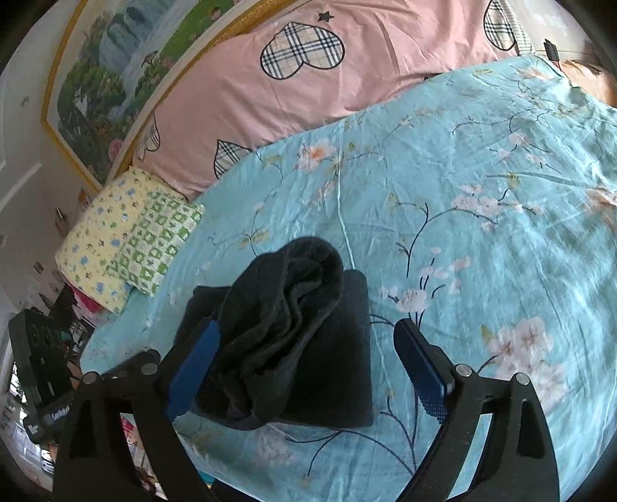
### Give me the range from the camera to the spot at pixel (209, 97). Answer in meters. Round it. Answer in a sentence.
The range from the camera to the spot at pixel (209, 97) is 0.51 meters.

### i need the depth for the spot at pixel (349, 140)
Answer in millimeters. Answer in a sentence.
The spot at pixel (349, 140) is at a depth of 428 millimeters.

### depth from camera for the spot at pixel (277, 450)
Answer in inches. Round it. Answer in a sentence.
The range from the camera to the spot at pixel (277, 450) is 6 inches.

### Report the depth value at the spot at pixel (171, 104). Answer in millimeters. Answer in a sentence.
The spot at pixel (171, 104) lies at roughly 535 millimeters from the camera.

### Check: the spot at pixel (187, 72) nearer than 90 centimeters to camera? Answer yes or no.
Yes

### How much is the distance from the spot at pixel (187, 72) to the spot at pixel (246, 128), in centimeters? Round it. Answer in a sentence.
The segment joining the spot at pixel (187, 72) and the spot at pixel (246, 128) has a length of 29 centimeters.

